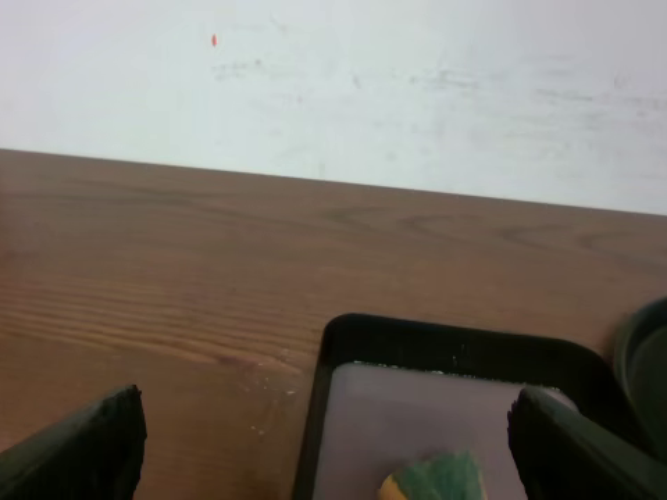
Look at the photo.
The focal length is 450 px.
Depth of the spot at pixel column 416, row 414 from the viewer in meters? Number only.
0.288
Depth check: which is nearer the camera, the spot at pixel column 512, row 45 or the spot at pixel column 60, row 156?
spot at pixel column 512, row 45
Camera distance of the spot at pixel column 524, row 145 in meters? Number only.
0.563
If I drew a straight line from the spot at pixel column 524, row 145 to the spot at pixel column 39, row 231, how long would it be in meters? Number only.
0.556
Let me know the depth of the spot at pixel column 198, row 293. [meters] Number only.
0.381
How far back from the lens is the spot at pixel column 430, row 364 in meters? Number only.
0.318
